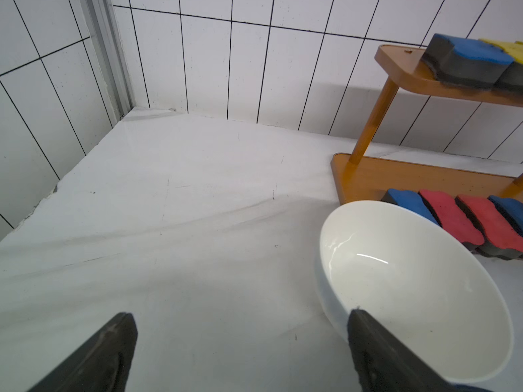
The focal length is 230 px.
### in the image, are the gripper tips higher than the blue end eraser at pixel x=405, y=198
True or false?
false

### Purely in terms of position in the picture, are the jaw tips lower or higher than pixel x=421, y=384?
higher

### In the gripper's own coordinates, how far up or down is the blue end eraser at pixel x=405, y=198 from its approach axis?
down: 31 millimetres

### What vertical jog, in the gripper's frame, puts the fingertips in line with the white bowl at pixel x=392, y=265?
down: 53 millimetres

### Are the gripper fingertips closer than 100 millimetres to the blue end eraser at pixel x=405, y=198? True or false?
false

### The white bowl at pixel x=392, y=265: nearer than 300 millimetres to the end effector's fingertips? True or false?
true

